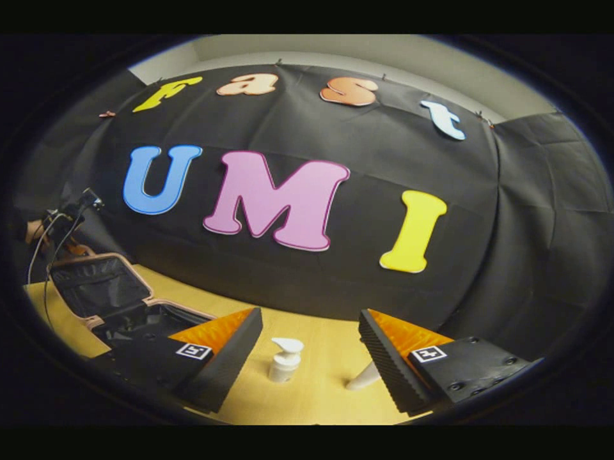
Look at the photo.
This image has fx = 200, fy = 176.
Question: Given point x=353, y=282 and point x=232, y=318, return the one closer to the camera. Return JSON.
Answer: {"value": "point x=232, y=318"}

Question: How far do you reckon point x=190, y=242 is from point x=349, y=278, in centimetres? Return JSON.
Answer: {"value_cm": 50.8}

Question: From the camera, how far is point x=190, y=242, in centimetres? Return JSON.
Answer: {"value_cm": 53.1}

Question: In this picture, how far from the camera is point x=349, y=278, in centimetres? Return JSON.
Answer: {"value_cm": 53.0}

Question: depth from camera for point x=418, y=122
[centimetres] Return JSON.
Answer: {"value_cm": 45.3}

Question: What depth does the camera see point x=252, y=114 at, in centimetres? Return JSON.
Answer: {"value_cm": 46.9}

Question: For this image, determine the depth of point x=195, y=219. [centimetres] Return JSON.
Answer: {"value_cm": 51.7}

